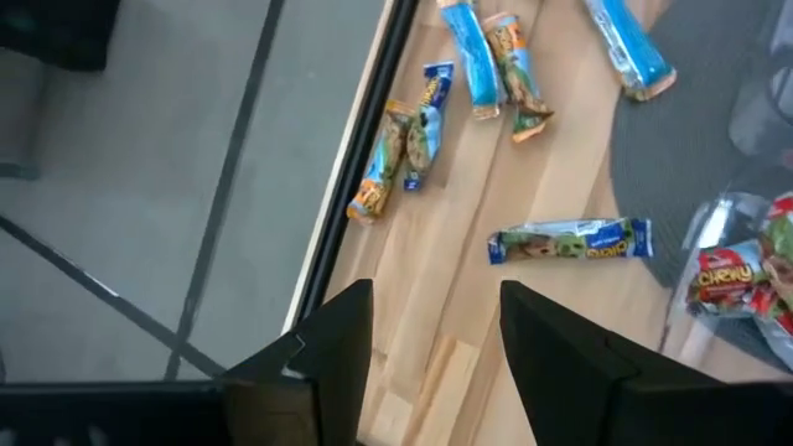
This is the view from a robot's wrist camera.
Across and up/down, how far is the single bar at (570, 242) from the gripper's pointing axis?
right: 13.4 centimetres, then down: 7.3 centimetres
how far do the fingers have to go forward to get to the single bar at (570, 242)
around 22.1 centimetres
